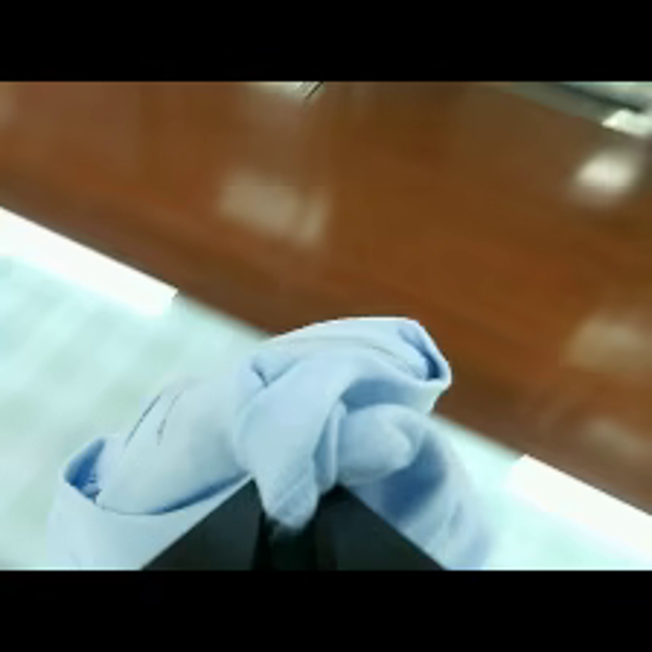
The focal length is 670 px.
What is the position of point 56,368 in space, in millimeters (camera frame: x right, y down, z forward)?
(-241, 6, 711)

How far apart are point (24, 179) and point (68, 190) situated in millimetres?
58

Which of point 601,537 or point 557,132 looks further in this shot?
point 557,132

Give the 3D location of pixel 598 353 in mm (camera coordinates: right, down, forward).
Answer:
(356, -10, 756)

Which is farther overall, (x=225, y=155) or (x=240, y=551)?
(x=225, y=155)

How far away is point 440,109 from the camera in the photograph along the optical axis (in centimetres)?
97.0

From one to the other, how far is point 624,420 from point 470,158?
16.31 inches

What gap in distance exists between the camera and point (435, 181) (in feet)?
2.915

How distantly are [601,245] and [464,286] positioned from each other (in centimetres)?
20.4

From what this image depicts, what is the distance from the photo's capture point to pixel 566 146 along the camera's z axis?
94.9 cm

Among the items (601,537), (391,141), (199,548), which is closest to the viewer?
(199,548)

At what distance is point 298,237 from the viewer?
81.6 centimetres

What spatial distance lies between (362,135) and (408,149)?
0.222 ft

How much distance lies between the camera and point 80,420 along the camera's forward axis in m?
0.686

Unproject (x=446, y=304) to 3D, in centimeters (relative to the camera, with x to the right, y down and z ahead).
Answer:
(19.0, -6.7, 77.4)

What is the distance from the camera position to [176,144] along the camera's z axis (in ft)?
2.923

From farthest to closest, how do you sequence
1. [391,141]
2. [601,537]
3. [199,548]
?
[391,141], [601,537], [199,548]

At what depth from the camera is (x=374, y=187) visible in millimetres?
874

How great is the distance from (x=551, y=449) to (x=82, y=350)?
51.0 centimetres

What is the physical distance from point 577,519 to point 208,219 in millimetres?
533

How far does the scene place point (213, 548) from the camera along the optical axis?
0.458ft

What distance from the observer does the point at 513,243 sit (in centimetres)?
83.9

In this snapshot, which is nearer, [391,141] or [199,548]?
[199,548]
